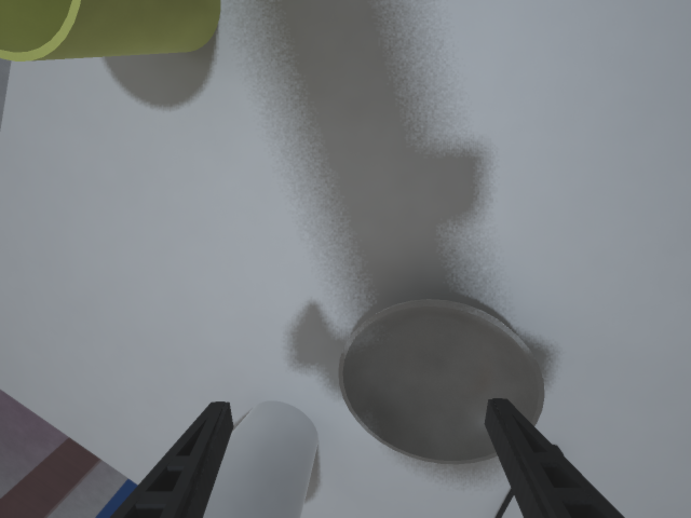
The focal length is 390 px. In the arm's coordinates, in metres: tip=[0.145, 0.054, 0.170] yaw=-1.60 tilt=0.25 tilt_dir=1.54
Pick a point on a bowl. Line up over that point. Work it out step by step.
Bowl: at (436, 379)
Going straight down, the gripper lands at: (404, 260)
Error right in the image ≈ 0.026 m
Error up in the image ≈ -0.084 m
Image right, in the arm's axes = (cos(yaw), sin(yaw)) = (cos(-1.60), sin(-1.60)) = (-0.029, -1.000)
Image up, in the arm's axes = (-sin(yaw), cos(yaw)) = (1.000, -0.029)
Move = error right × image right + error up × image up = 0.026 × (-0.029, -1.000) + (-0.084) × (1.000, -0.029) = (-0.085, -0.024) m
New position = tip + move = (0.145, 0.054) + (-0.085, -0.024) = (0.060, 0.030) m
Length of the move = √((-0.085)² + (-0.024)²) = 0.088 m
Lined up to begin with (within 0.02 m)? 0.088 ≥ 0.02, so no
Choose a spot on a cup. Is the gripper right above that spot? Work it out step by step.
Cup: at (266, 465)
Going straight down, the gripper lands at: (404, 260)
Error right in the image ≈ -0.079 m
Error up in the image ≈ -0.129 m
Image right, in the arm's axes = (cos(yaw), sin(yaw)) = (cos(-1.60), sin(-1.60)) = (-0.029, -1.000)
Image up, in the arm's axes = (-sin(yaw), cos(yaw)) = (1.000, -0.029)
Move = error right × image right + error up × image up = -0.079 × (-0.029, -1.000) + (-0.129) × (1.000, -0.029) = (-0.127, 0.083) m
New position = tip + move = (0.145, 0.054) + (-0.127, 0.083) = (0.018, 0.137) m
Length of the move = √((-0.127)² + 0.083²) = 0.152 m
Lined up (within 0.02 m)? 0.152 ≥ 0.02, so no
